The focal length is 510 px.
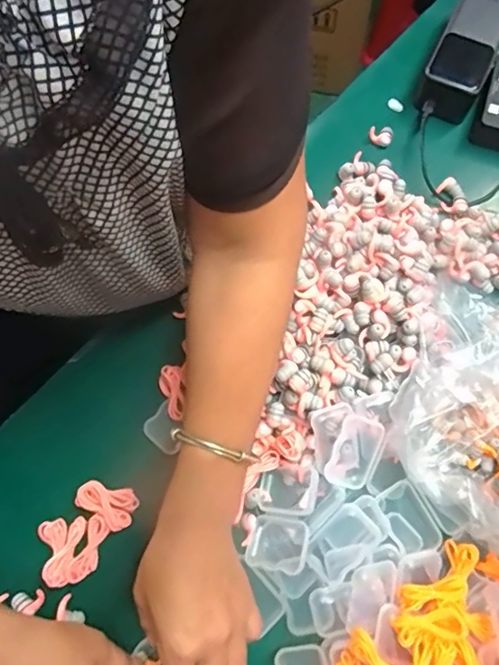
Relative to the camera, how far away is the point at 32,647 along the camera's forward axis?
32.9 cm

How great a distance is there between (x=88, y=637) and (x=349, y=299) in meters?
0.303

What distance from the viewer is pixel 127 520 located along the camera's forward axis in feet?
1.391

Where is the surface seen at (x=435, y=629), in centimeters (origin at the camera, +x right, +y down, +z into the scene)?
(12.6, 19.9, 35.0)

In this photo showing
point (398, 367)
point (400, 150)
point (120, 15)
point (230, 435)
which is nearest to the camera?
point (120, 15)

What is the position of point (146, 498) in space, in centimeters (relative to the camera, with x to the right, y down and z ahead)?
(-8.5, 13.7, 43.5)

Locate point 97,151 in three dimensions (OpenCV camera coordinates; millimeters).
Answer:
(-74, -88, 244)

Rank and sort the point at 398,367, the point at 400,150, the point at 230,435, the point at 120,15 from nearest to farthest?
the point at 120,15 < the point at 230,435 < the point at 398,367 < the point at 400,150

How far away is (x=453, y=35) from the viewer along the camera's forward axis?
18.02 inches

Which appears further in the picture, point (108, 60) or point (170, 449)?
point (170, 449)

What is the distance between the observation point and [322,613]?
391 mm

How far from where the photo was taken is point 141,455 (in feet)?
1.460

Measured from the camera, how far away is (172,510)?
347 mm

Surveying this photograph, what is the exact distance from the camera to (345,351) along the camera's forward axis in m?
0.400

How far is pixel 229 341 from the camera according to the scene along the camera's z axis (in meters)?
0.327

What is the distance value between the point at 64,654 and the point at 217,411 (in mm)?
176

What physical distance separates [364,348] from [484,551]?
6.79 inches

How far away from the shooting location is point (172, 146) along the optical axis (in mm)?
239

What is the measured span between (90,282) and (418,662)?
34.0 cm

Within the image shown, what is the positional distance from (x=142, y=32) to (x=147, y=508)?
358mm

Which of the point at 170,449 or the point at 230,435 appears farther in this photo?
the point at 170,449

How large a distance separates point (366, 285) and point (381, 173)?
128 mm

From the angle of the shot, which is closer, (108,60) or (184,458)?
(108,60)
